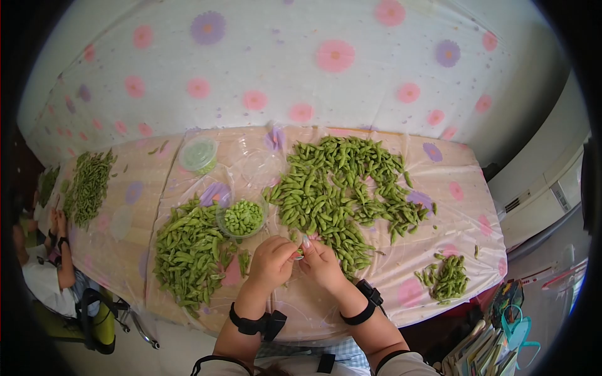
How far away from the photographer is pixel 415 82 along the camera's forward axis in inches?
17.05

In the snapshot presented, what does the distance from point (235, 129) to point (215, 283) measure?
1.561 feet

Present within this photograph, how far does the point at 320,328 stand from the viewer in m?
0.325

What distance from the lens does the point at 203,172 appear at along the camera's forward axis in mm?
485

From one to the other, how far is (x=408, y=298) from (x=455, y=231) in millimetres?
264

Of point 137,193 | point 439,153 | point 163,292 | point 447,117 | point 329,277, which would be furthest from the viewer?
point 439,153

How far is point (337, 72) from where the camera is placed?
0.434 m

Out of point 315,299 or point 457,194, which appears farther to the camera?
point 457,194

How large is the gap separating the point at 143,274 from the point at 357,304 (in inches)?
21.17

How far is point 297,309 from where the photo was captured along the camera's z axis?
13.53 inches

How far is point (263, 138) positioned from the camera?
56.3 centimetres

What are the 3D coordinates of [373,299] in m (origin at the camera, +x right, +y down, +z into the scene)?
(0.134, 0.218, 0.307)

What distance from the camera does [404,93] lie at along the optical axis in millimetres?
476

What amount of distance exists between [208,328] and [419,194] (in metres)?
0.661

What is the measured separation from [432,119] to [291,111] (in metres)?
0.500

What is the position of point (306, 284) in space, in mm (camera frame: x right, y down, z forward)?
(8, 212, 381)

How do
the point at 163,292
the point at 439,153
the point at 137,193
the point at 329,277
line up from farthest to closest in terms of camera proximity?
the point at 439,153
the point at 137,193
the point at 163,292
the point at 329,277

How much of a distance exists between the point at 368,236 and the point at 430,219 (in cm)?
20.8

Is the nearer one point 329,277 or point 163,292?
point 329,277

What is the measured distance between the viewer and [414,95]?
0.474 m

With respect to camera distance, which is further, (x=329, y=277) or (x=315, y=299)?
(x=315, y=299)

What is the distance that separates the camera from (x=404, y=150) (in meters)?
0.579

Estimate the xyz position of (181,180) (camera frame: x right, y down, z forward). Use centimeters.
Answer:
(-35.7, -1.8, 48.6)
